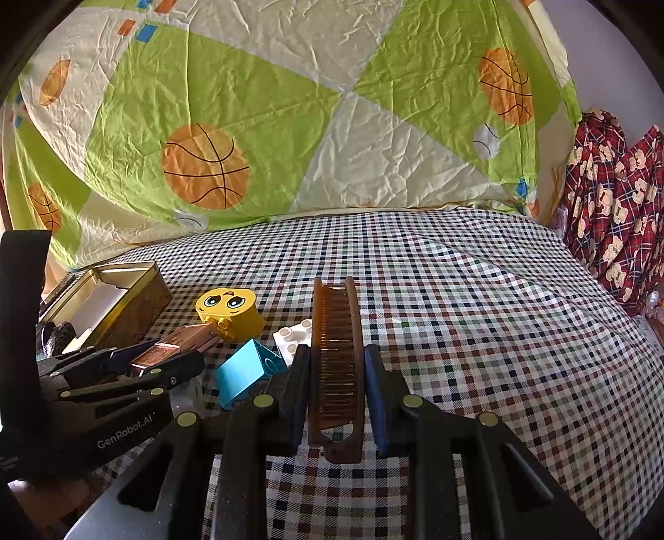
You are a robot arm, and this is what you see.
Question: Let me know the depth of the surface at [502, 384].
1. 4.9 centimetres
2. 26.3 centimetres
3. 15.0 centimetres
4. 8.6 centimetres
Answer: 3.

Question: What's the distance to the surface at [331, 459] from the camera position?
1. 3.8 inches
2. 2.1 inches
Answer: 1.

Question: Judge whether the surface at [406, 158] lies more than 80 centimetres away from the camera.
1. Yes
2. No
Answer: 2.

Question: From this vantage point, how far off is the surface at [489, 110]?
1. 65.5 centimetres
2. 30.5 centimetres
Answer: 2.

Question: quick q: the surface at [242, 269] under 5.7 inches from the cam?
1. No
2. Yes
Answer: 1.

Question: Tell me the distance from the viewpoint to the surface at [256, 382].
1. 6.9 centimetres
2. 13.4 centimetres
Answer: 2.

